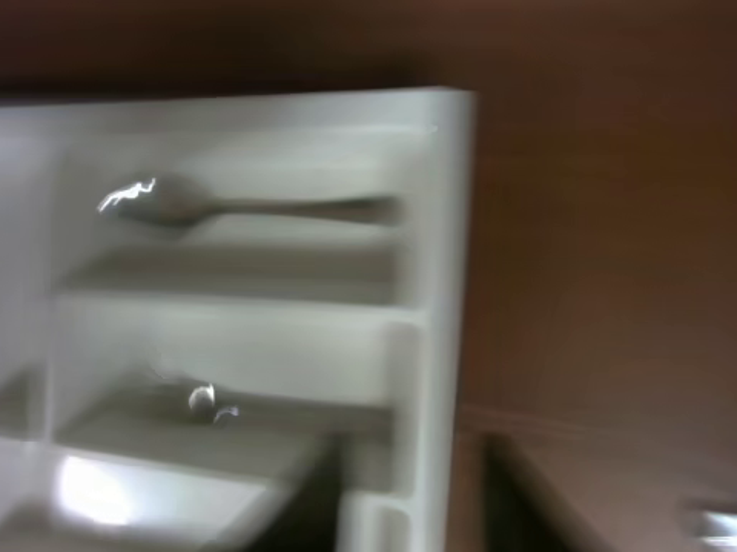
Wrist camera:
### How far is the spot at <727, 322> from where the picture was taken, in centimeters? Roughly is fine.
~25 centimeters

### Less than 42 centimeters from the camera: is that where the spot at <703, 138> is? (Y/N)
Y

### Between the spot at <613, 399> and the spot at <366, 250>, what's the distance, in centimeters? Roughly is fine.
~16 centimeters

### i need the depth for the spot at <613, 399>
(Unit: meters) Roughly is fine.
~0.27 meters

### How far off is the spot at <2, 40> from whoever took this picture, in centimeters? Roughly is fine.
~38 centimeters

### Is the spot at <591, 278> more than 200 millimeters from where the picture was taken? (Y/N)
Y

